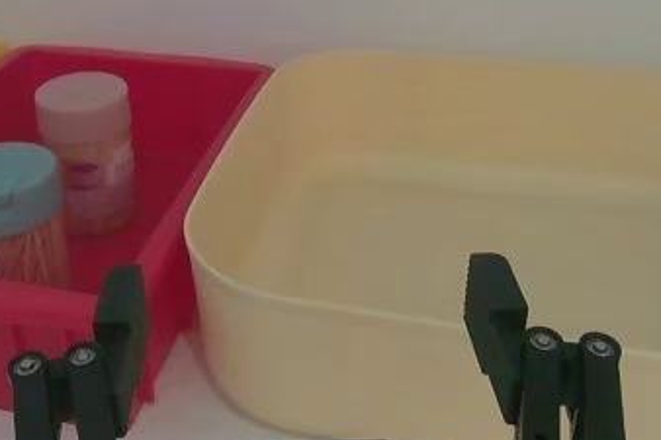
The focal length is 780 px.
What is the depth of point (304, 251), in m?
0.428
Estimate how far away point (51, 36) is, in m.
0.582
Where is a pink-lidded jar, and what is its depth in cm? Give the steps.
Location: (81, 108)
Endpoints: (79, 72), (97, 234)
Size in pixels = sqrt((97 - 79)**2 + (234 - 72)**2) = 163 px
Real size ~ 9.0 cm
Distance = focal length * real size / size in pixels = 780 * 9.0 / 163 = 43.1 cm
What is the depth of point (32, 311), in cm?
27.6
